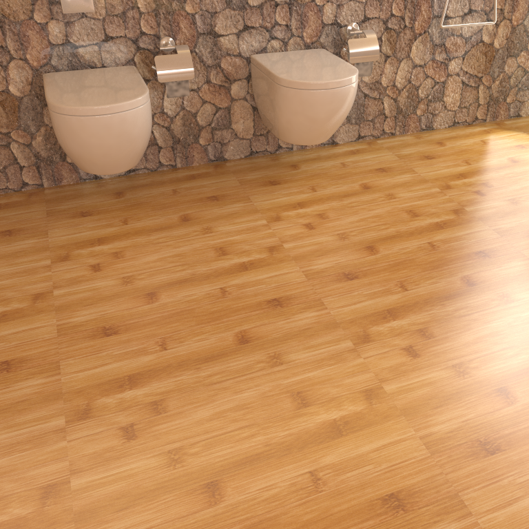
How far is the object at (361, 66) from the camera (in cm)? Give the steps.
Endpoints: (347, 56), (372, 69)
Real size ≈ 13.1 cm
Apparent size = √((372 - 347)² + (69 - 56)²) = 28 px
Focal length ≈ 610 px
Distance from the camera = focal length × real size / apparent size = 610 × 13.1 / 28 = 285.4 cm
